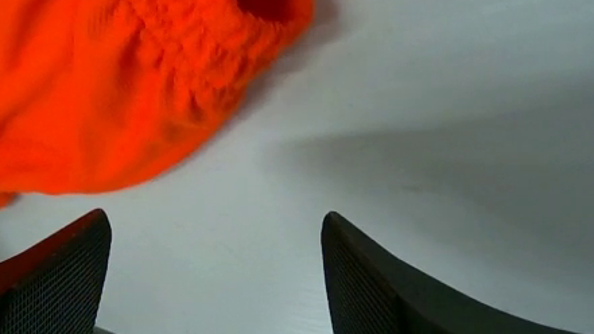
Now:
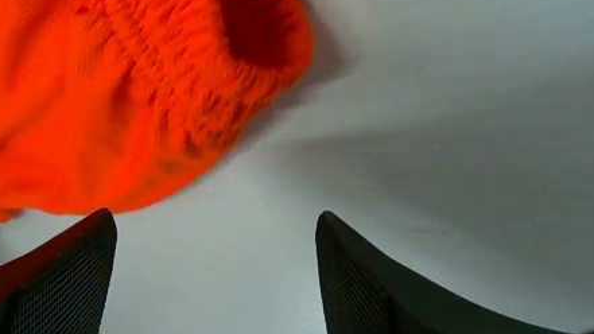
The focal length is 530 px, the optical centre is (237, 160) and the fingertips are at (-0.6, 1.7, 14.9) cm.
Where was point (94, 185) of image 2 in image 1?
[96, 158]
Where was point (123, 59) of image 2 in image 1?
[132, 21]
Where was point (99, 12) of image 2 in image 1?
out of view
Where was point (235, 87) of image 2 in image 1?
[241, 39]
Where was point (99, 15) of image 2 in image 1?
out of view
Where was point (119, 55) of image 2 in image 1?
[128, 17]
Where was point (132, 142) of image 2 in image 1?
[136, 110]
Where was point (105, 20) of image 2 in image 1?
out of view
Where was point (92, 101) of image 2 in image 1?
[103, 67]
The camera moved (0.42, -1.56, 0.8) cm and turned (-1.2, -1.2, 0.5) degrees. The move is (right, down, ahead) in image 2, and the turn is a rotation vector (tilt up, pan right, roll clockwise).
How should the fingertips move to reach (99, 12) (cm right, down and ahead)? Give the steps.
Match in image 1: out of view, so can't triangulate
Estimated depth ≈ 16.3 cm
Right of the camera = (x − centre x) × depth / focal length = (99 − 237) × 16.3 / 530 = -4.2 cm
Down from the camera = (y − centre y) × depth / focal length = (12 − 160) × 16.3 / 530 = -4.6 cm
From the fingertips = (right, down, depth) − fingertips = (-4.2, -4.6, 16.3) − (-0.6, 1.7, 14.9) = (-3.6, -6.3, 1.4) cm
Would the fingertips close on that exact spot? no
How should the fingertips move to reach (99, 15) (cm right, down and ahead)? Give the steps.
Match in image 1: out of view, so can't triangulate
Estimated depth ≈ 16.3 cm
Right of the camera = (x − centre x) × depth / focal length = (99 − 237) × 16.3 / 530 = -4.2 cm
Down from the camera = (y − centre y) × depth / focal length = (15 − 160) × 16.3 / 530 = -4.5 cm
From the fingertips = (right, down, depth) − fingertips = (-4.2, -4.5, 16.3) − (-0.6, 1.7, 14.9) = (-3.6, -6.2, 1.4) cm
Would the fingertips close on that exact spot? no
